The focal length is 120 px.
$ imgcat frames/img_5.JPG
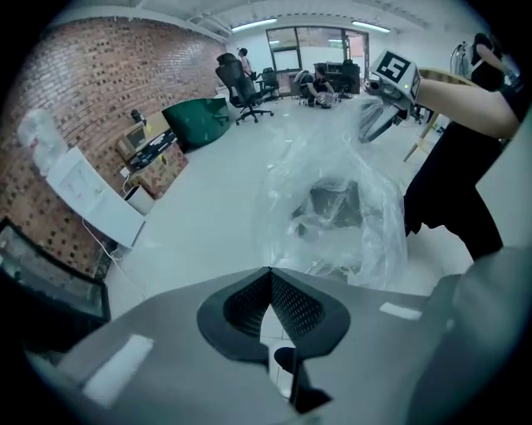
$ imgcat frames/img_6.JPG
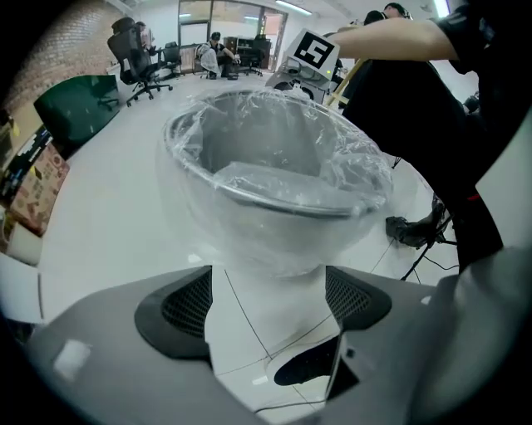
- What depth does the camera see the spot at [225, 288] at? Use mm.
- 279 millimeters.
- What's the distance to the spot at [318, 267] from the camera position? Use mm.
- 343 millimeters.
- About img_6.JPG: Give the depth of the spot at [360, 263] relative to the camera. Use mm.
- 362 millimeters.
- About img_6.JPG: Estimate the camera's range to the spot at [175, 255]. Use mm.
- 287 millimeters.
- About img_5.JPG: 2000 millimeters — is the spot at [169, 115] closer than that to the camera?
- Yes.
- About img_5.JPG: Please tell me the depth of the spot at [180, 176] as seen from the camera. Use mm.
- 1165 millimeters.
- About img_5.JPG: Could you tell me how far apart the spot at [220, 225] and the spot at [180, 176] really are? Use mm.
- 930 millimeters.
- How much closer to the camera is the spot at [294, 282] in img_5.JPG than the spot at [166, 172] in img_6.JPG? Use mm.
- 328 millimeters.
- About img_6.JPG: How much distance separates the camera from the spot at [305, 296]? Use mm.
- 297 millimeters.
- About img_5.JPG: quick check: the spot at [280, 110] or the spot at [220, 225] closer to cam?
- The spot at [220, 225].
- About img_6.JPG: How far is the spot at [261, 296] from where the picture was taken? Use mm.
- 284 millimeters.
